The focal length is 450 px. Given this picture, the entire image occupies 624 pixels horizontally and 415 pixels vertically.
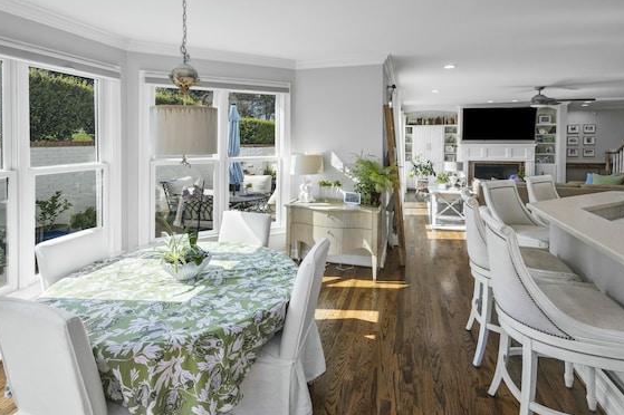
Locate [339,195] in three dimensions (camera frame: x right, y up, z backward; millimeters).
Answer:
(326, 137, -5250)

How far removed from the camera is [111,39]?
13.1ft

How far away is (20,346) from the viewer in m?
1.50

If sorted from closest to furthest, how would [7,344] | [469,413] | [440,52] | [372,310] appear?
[7,344] → [469,413] → [372,310] → [440,52]

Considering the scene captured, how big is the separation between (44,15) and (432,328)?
3735 mm

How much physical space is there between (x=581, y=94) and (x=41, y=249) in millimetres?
9602

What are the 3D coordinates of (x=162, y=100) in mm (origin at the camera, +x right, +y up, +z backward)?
(-1542, 1099, -4596)

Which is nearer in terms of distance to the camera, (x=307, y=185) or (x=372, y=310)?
(x=372, y=310)

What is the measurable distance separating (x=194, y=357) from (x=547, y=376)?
85.4 inches

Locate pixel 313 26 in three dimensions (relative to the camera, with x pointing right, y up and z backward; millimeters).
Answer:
(9, 1526, -3766)

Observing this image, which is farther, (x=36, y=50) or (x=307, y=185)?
(x=307, y=185)

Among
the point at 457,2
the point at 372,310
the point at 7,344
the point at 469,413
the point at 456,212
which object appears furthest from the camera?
the point at 456,212

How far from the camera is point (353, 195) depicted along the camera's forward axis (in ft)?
15.9

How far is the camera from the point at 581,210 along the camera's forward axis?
257 cm

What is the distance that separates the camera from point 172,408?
1657 mm

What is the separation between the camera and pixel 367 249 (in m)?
4.73

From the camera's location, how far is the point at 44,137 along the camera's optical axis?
3457 mm

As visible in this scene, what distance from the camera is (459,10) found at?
3368mm

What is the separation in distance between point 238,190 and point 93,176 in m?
1.59

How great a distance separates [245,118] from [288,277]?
3.14 m

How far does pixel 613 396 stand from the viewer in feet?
7.25

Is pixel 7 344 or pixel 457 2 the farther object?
pixel 457 2

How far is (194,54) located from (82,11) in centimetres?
139
